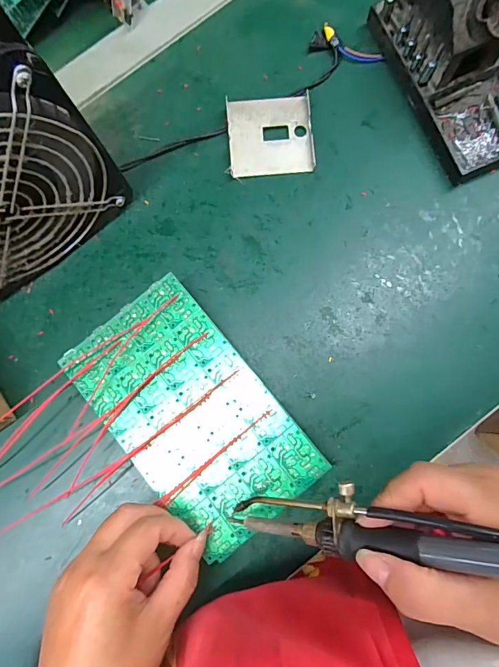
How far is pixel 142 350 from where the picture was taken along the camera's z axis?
0.298 metres

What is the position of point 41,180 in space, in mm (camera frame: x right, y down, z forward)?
(-130, -95, 269)

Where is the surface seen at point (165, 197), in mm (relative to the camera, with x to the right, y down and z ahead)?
(-69, -112, 349)

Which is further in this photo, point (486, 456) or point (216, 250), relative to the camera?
point (486, 456)

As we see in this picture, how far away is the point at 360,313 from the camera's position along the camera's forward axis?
32.0 centimetres

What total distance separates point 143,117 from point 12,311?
0.196 metres

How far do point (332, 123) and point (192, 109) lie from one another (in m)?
0.119

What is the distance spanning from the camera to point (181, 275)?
33.5 centimetres

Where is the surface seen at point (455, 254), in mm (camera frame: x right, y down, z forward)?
(164, -62, 325)

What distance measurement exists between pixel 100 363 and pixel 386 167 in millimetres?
273

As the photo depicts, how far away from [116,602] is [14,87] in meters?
0.264

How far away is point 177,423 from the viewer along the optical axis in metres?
0.288

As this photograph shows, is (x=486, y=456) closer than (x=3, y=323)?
No

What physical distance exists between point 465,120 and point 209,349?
28.0 cm

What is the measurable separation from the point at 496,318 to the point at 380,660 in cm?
24.8

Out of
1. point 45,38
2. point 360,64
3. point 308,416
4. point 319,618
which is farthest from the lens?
point 45,38

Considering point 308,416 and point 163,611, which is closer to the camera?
point 163,611

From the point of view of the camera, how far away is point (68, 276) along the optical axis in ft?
1.126

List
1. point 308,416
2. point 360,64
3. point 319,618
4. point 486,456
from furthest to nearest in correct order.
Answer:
point 486,456 → point 360,64 → point 308,416 → point 319,618

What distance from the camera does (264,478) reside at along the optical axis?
0.904 ft

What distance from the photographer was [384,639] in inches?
7.79

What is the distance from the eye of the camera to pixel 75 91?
0.367 meters

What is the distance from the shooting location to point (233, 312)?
1.073ft
